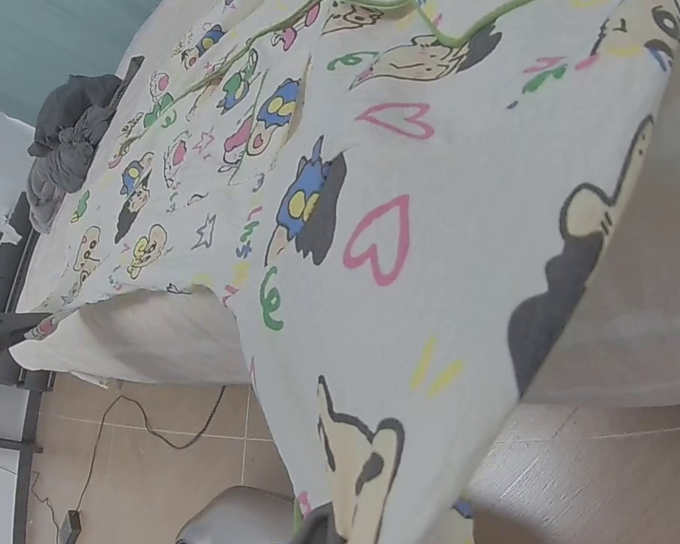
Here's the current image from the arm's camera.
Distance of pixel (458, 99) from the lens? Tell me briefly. Pixel (458, 99) lies at roughly 12.5 cm from the camera.
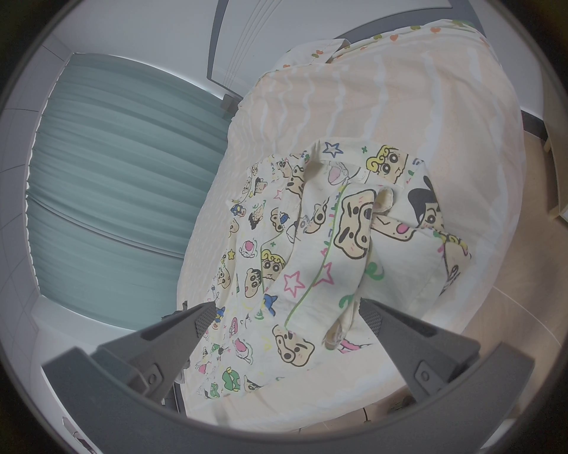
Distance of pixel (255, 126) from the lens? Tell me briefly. Pixel (255, 126) lies at roughly 38.7 cm from the camera.
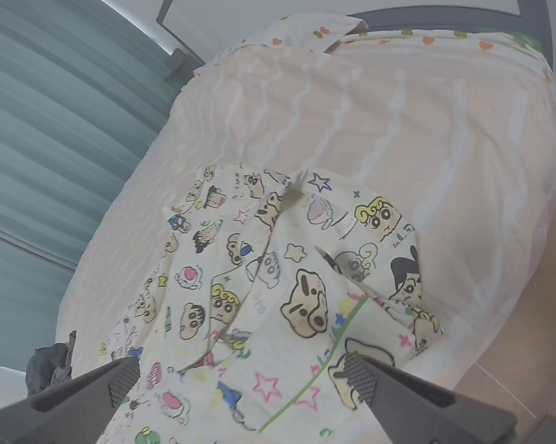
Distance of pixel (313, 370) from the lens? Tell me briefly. Pixel (313, 370) lies at roughly 14.1 cm from the camera.
